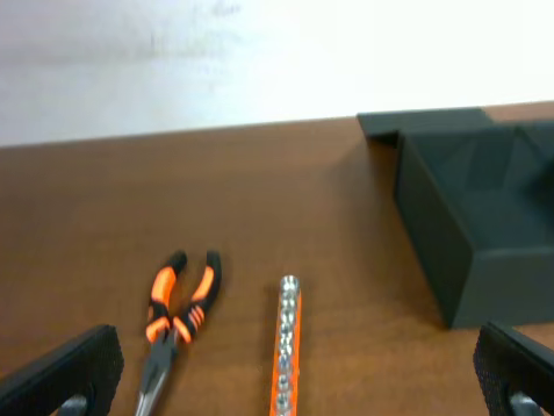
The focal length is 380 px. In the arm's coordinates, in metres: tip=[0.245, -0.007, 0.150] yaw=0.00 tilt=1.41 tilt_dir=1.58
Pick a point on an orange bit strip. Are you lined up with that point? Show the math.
Orange bit strip: at (285, 348)
Where the gripper would land if lowered straight down: below the image
Gap right in the image ≈ -0.017 m
Gap up in the image ≈ 0.099 m
Image right, in the arm's axes = (cos(yaw), sin(yaw)) = (cos(0.00), sin(0.00)) = (1.000, 0.000)
Image up, in the arm's axes = (-sin(yaw), cos(yaw)) = (0.000, 1.000)
Move = gap right * image right + gap up * image up = -0.017 * (1.000, 0.000) + 0.099 * (0.000, 1.000) = (-0.017, 0.099) m
New position = tip + move = (0.245, -0.007) + (-0.017, 0.099) = (0.228, 0.092) m
Distance to move = sqrt((-0.017)^2 + 0.099^2) = 0.100 m
Lined up (within 0.02 m)? 0.100 >= 0.02, so no
